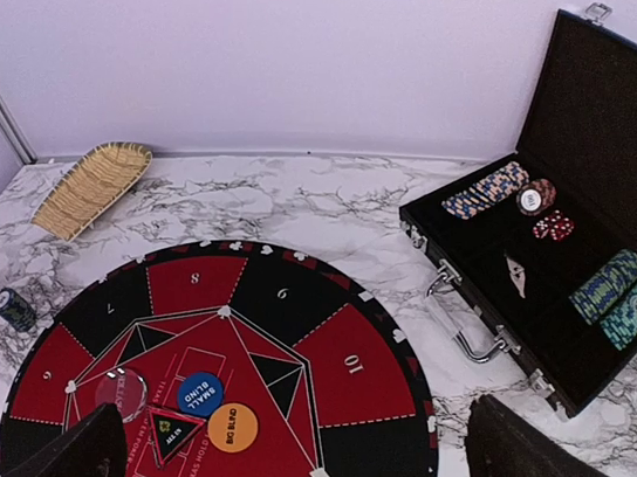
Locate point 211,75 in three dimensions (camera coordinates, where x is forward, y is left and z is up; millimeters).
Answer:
(541, 154, 237)

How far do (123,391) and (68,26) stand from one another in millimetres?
551

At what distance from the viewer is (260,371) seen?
383 mm

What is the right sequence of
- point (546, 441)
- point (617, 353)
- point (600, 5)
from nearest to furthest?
1. point (546, 441)
2. point (617, 353)
3. point (600, 5)

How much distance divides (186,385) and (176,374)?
0.064 feet

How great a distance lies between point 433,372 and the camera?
0.364 metres

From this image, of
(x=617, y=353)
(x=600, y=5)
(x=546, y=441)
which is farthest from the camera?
(x=600, y=5)

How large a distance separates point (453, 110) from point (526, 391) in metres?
0.368

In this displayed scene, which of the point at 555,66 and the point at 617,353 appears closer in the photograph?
the point at 617,353

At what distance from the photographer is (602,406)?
1.014 feet

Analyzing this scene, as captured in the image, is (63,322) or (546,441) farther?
(63,322)

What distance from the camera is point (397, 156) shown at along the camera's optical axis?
582 mm

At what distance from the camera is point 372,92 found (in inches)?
20.54

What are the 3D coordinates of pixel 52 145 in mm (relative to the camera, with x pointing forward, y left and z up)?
(709, 561, 194)

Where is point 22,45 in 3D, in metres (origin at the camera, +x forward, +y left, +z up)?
(0.526, 0.524, 0.344)

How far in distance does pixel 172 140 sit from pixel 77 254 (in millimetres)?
253

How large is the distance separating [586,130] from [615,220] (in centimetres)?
11.3

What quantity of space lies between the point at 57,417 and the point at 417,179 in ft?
1.775

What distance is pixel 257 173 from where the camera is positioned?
0.587 meters

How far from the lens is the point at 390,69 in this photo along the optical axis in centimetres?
48.9

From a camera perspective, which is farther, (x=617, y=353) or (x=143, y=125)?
(x=143, y=125)

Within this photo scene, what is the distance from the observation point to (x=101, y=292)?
465mm

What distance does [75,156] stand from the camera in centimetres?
70.9
